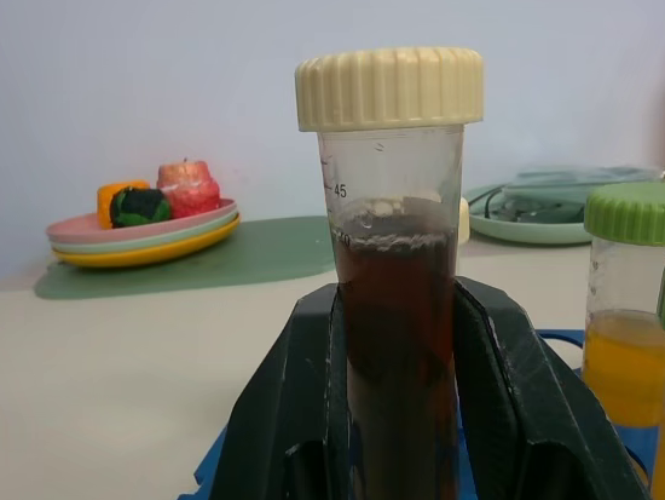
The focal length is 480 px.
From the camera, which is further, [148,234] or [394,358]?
[148,234]

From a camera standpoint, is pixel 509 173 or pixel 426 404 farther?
pixel 509 173

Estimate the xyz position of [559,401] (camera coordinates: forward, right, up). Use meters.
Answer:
(0.061, 0.029, -0.020)

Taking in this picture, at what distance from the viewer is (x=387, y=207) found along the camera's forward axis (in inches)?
3.30

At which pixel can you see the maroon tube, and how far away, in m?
(393,325), 0.088 m

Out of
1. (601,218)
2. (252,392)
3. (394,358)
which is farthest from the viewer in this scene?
(601,218)

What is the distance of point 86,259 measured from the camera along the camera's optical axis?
485mm

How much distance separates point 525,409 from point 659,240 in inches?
4.09

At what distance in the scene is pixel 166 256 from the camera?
0.494m

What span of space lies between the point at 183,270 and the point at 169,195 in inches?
4.70

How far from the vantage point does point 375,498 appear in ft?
0.330

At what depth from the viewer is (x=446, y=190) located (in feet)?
0.278

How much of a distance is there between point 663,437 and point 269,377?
0.320 ft

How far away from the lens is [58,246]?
1.627ft

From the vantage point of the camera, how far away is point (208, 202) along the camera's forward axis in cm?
58.9

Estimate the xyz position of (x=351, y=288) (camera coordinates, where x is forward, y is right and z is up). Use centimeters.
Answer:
(9.1, 0.4, -0.7)

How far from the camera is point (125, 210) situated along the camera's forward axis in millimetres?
511

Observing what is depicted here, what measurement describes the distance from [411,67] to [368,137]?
0.013 meters
